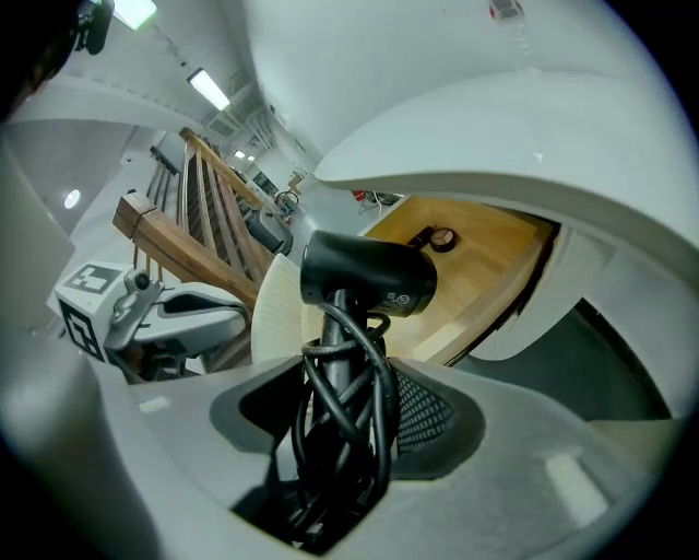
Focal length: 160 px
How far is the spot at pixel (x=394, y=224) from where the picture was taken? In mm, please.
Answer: About 284 mm.
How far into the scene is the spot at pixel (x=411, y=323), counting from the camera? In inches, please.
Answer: The depth is 10.0 in.
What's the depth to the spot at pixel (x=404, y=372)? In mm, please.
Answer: 87 mm.
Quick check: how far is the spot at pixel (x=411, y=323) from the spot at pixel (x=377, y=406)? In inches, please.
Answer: 7.4 in
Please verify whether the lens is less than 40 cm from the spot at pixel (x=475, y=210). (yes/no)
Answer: yes
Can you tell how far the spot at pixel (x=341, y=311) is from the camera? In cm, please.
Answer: 11.3 cm.
